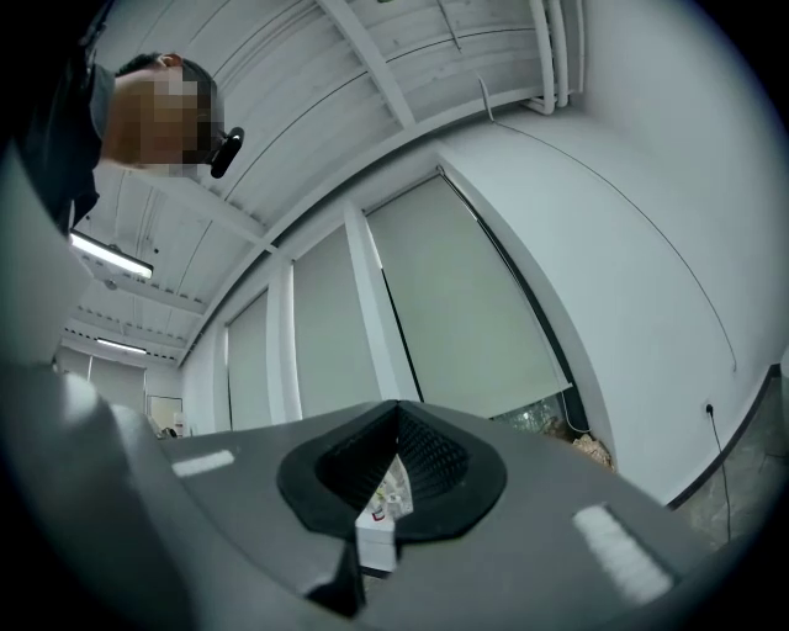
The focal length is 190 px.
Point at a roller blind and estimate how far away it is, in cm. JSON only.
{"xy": [483, 358], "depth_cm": 87.1}
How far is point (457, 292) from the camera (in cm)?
100.3
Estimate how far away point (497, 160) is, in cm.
84.4
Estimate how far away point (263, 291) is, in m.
1.826
